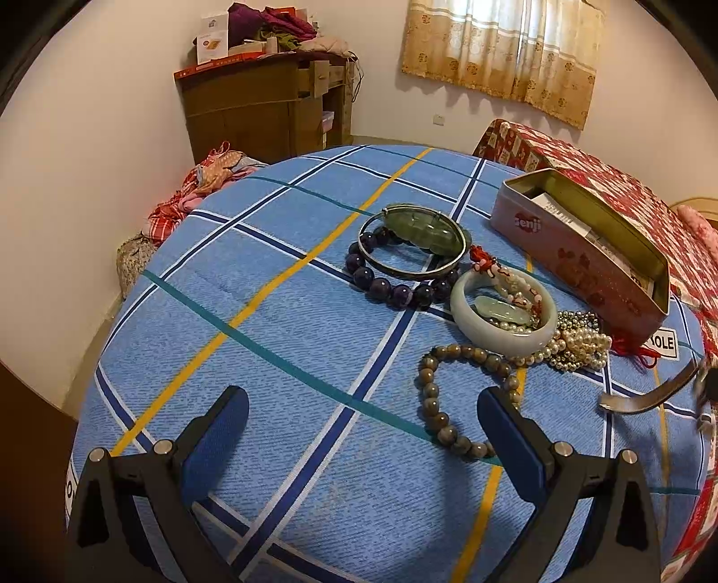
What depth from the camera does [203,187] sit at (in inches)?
33.36

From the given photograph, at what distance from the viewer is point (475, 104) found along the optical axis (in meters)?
1.517

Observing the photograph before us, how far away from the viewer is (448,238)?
183 mm

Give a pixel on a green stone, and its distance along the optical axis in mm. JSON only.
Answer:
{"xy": [417, 228], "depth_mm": 187}

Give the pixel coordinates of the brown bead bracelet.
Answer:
[431, 394]

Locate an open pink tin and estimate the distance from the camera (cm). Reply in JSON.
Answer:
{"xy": [561, 255], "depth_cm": 18.9}

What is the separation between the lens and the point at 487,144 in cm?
108.7

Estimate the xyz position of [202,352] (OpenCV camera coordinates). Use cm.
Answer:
(-8.6, 2.3, 13.0)

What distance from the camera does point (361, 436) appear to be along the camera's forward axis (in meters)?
0.115

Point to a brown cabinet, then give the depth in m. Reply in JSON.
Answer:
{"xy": [264, 107], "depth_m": 0.833}

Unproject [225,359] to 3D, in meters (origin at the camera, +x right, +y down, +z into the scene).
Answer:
(-0.071, 0.026, 0.130)

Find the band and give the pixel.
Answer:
(637,401)

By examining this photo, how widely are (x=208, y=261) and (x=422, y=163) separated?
27.5 cm

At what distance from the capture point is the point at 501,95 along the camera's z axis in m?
1.342

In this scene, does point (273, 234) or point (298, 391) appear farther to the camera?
point (273, 234)

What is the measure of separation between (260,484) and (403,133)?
2.302 m

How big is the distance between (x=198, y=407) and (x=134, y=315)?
90mm

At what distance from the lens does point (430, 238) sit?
0.611 ft

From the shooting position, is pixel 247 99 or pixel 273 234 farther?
pixel 247 99

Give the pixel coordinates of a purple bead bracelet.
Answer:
(386, 287)

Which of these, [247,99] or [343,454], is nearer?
[343,454]

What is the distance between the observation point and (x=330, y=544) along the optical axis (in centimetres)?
7.9

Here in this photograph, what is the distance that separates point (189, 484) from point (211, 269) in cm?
14.8
